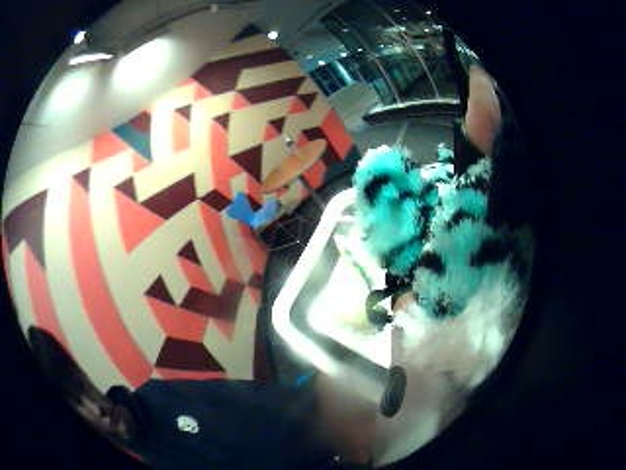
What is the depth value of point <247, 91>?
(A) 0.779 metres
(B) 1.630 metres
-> (B) 1.630 metres
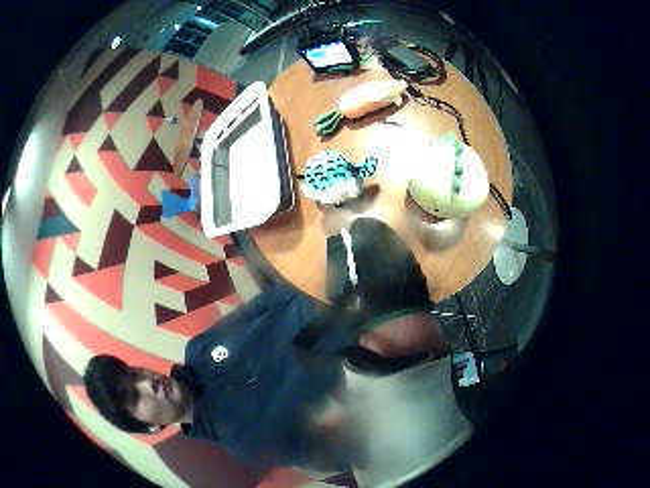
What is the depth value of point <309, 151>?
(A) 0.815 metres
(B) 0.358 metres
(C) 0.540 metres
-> (B) 0.358 metres
